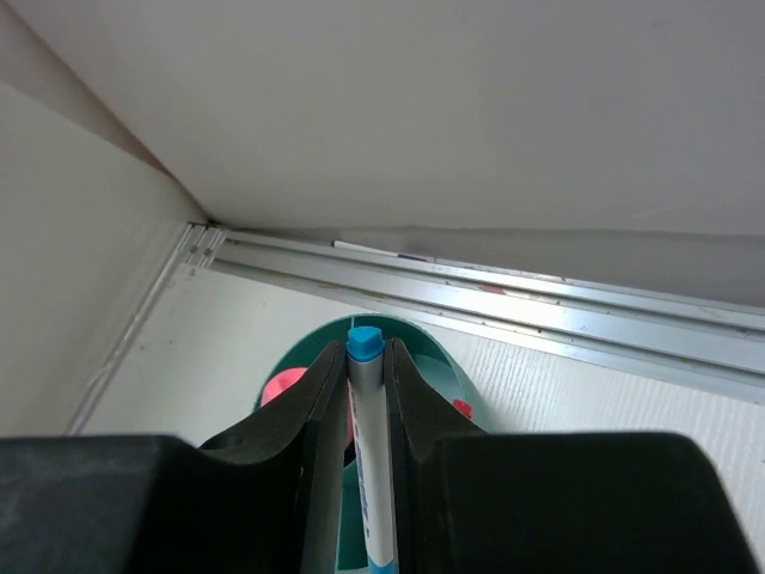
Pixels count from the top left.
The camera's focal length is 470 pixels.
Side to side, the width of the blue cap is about 1.1 cm.
